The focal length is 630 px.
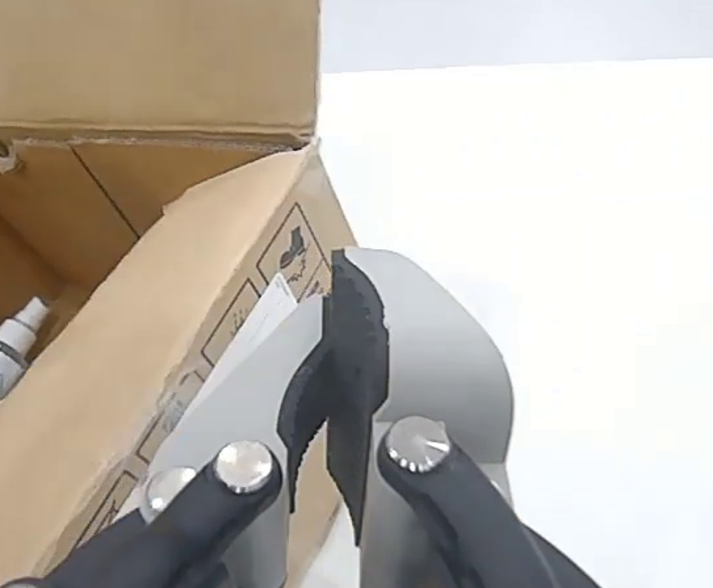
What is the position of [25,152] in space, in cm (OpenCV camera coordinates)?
(-18.6, -7.9, 34.3)

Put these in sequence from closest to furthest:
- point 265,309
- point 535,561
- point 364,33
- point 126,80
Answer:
point 535,561 < point 265,309 < point 126,80 < point 364,33

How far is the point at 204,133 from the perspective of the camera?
27.0 centimetres

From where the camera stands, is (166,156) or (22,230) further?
(22,230)

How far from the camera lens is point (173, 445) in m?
0.091

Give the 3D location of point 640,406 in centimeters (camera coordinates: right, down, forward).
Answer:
(13.5, 5.4, 30.3)

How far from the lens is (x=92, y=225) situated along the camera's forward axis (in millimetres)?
379

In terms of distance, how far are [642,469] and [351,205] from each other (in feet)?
0.853

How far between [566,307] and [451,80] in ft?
0.801

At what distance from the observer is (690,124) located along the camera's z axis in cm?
40.3

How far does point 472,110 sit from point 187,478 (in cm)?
44.0

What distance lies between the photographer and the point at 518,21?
159.9cm

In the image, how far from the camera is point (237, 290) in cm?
21.4

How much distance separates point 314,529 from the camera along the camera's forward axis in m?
0.301

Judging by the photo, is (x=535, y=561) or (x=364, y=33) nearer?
(x=535, y=561)

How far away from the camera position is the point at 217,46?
25.8 centimetres

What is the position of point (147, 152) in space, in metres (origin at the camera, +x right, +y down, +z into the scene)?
(-0.100, -0.066, 0.294)

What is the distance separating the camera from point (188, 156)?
281 millimetres

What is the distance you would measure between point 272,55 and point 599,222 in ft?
0.744

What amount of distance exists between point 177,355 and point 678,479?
0.735 ft

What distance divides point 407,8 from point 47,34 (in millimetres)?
1665

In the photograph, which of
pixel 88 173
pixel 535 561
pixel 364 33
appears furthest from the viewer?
pixel 364 33
